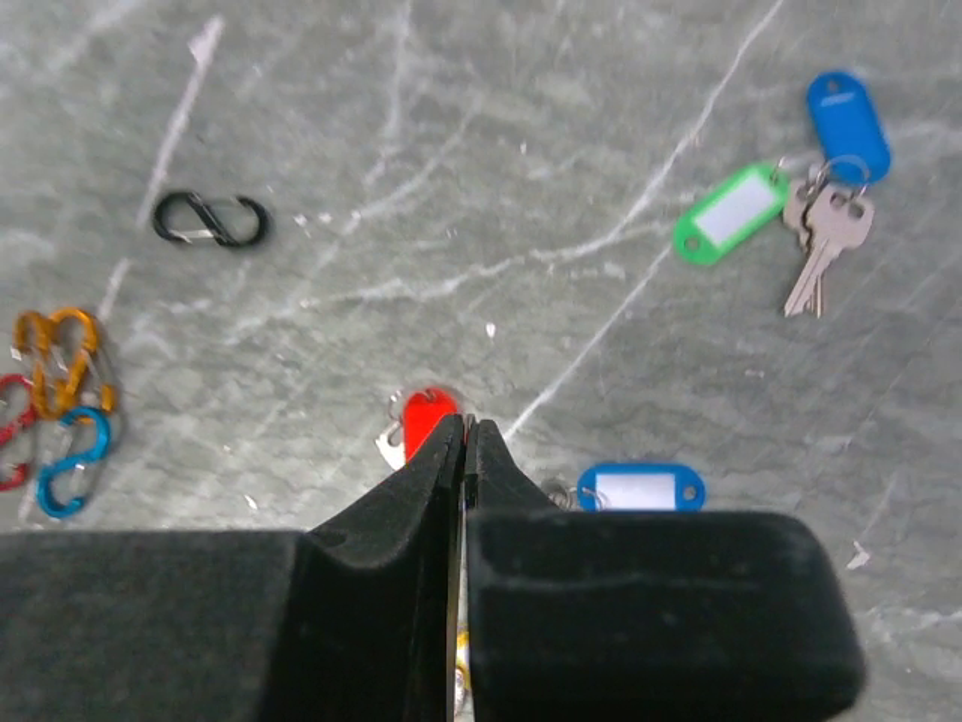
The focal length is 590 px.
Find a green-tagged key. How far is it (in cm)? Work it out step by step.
Location: (749, 199)
Opposite edges: (679, 254), (782, 173)
Size in pixels = √((782 - 679)² + (254 - 173)²) = 131 px
Actual size ≈ 5.0 cm
Depth = focal length · actual size / size in pixels = 590 · 5.0 / 131 = 22.5 cm
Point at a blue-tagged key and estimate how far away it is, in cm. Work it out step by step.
Location: (639, 488)
Opposite edges: (577, 487), (704, 487)
Size in pixels = 704 - 577 = 127 px
Actual size ≈ 4.8 cm
Depth = focal length · actual size / size in pixels = 590 · 4.8 / 127 = 22.3 cm
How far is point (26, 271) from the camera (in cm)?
26.1
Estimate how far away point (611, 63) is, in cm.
23.9
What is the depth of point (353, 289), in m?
0.245
